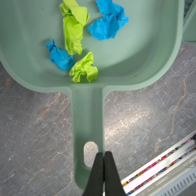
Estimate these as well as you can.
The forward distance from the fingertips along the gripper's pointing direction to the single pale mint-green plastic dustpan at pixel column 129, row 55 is 2 inches.
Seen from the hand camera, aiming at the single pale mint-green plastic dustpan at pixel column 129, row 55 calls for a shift up.
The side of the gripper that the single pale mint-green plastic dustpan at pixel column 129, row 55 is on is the right.
